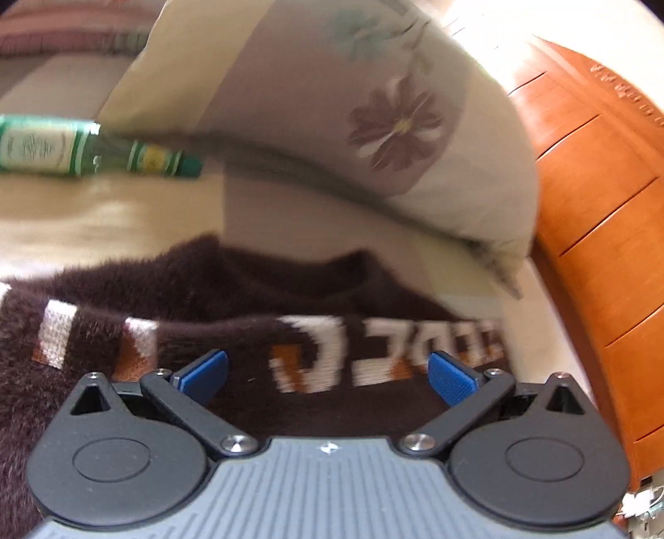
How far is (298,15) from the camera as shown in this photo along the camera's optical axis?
0.204 meters

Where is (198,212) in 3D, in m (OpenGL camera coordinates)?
(-0.108, 0.055, -0.238)

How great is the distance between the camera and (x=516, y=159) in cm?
35.9

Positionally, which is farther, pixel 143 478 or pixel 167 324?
pixel 167 324

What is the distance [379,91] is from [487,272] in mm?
331

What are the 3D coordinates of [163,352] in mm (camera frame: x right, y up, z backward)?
(-84, -38, -137)

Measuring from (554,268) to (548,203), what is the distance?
174mm

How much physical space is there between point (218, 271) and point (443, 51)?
342mm

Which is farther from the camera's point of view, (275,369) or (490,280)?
(490,280)

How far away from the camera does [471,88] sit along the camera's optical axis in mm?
297

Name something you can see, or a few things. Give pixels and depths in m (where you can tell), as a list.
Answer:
- green bottle (83, 149): 0.177 m
- orange wooden headboard (602, 207)
- sweater (233, 290): 0.188 m

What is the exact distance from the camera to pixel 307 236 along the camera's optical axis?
285mm

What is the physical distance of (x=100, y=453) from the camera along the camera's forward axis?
46 mm

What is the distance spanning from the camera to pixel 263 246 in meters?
0.253

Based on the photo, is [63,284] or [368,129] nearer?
[63,284]

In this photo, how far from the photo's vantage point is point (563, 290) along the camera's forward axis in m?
0.587

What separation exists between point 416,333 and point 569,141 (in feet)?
2.664

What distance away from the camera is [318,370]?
176mm
